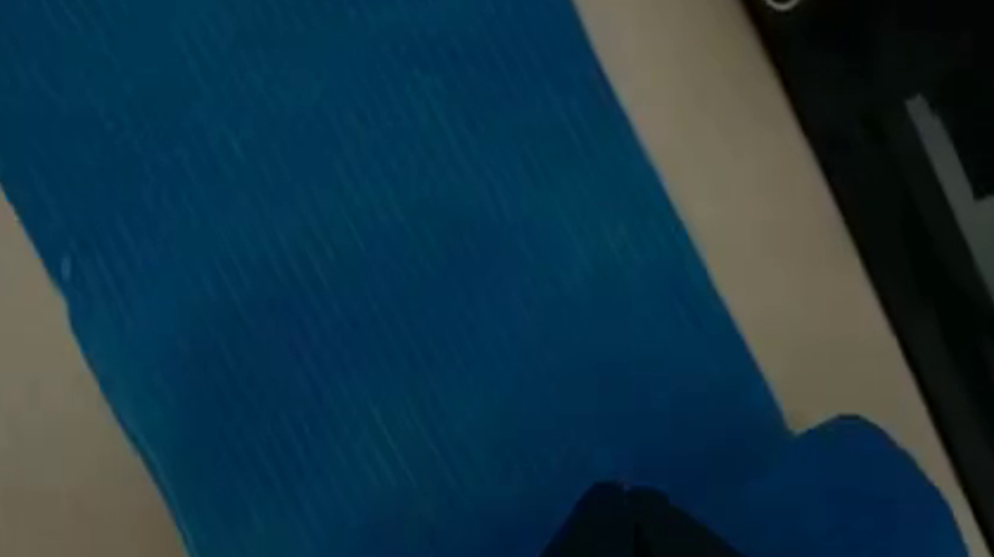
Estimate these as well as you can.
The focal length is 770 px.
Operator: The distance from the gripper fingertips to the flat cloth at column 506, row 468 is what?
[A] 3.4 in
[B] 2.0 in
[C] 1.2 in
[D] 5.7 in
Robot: C
